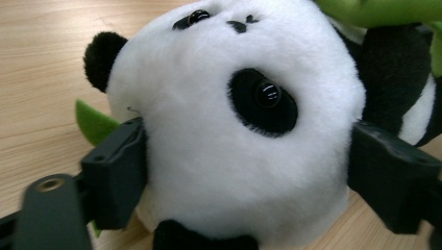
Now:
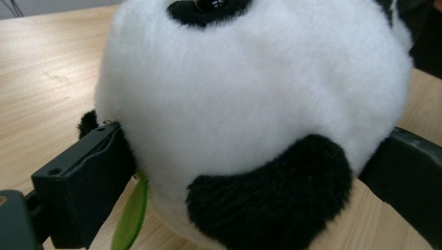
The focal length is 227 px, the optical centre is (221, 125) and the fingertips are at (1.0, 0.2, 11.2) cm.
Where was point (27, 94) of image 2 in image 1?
[81, 36]
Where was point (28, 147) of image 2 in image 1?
[67, 92]
